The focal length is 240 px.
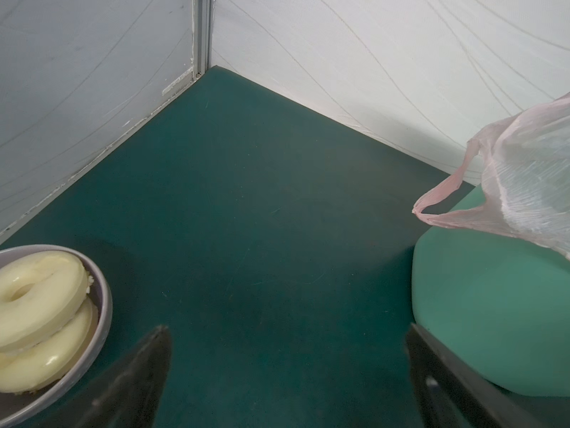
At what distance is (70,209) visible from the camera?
281mm

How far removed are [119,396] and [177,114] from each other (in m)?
0.438

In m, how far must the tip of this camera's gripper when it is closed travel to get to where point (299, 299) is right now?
0.209

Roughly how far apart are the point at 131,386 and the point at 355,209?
38.3cm

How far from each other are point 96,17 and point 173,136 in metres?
0.166

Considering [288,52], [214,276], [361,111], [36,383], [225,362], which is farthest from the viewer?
[361,111]

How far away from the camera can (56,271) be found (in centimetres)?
18.0

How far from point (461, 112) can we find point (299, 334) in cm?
51.7

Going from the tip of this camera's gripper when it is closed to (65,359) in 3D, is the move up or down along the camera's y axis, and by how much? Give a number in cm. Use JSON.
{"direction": "down", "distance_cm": 4.8}

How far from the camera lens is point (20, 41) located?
257 millimetres

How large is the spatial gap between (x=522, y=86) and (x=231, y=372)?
2.091 feet

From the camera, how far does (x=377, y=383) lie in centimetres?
27.1

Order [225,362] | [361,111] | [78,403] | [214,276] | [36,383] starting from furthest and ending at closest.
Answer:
[361,111] > [214,276] > [225,362] > [36,383] > [78,403]

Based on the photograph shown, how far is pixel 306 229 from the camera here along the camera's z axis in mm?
362

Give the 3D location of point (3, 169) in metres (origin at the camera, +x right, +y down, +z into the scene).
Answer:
(-0.325, -0.048, 0.277)

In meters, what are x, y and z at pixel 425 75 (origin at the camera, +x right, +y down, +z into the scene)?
(0.271, -0.251, 0.453)

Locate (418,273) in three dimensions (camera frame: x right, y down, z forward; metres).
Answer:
(0.189, 0.078, 0.339)

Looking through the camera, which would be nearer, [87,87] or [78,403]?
[78,403]

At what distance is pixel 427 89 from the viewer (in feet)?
1.538

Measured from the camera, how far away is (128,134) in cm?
42.1

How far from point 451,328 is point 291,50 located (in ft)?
1.668

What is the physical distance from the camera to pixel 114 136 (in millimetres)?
403

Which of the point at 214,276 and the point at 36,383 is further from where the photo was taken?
the point at 214,276

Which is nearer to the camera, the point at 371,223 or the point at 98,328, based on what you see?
the point at 98,328

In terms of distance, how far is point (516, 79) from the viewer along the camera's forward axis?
0.422 metres

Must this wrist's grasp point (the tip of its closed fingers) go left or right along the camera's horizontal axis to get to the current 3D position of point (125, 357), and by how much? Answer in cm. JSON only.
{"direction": "left", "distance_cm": 5.1}

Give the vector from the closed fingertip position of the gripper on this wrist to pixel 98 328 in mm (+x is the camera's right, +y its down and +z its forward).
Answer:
(-140, 32, 85)
